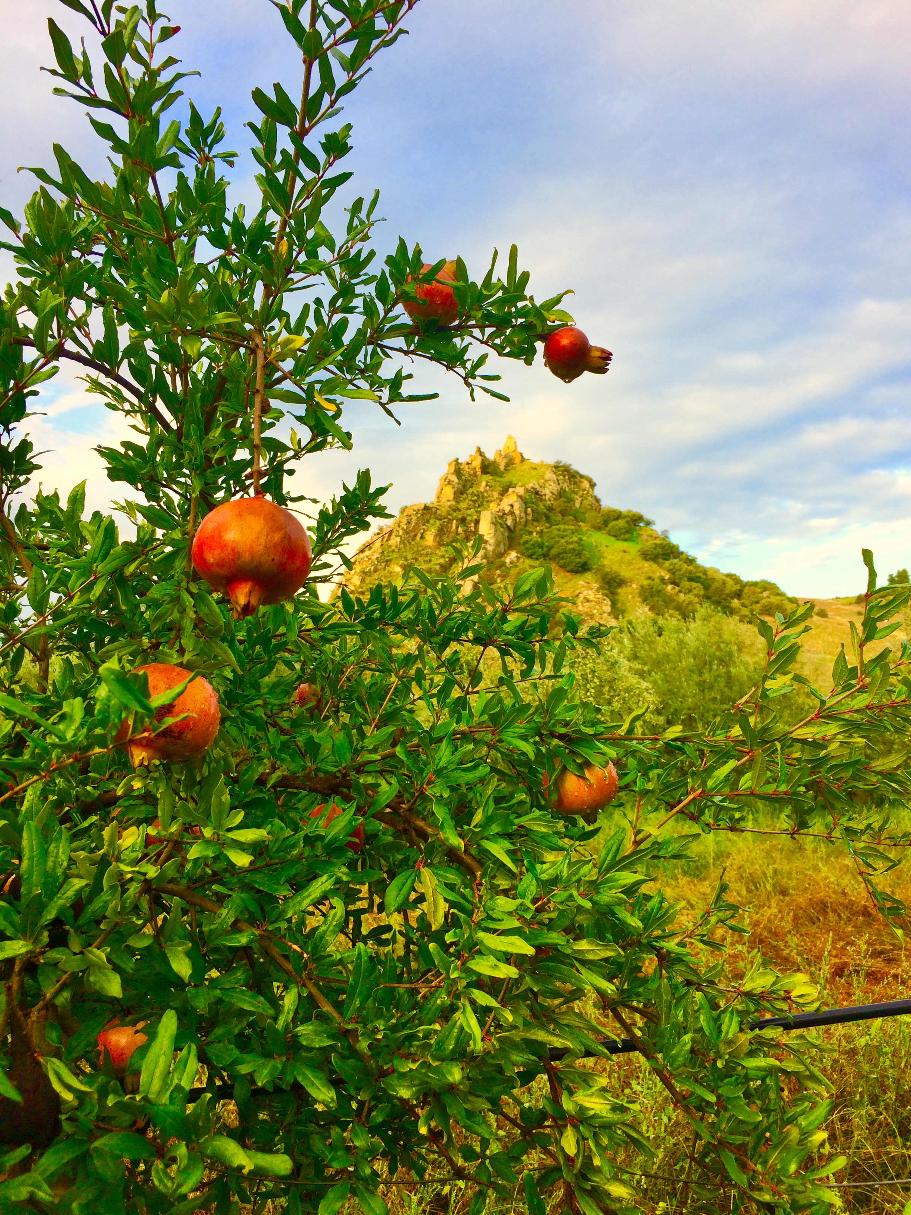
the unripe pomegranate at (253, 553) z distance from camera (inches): 24.4
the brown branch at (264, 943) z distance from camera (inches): 25.5
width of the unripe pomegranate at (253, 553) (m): 0.086
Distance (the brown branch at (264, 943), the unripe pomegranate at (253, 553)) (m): 0.290
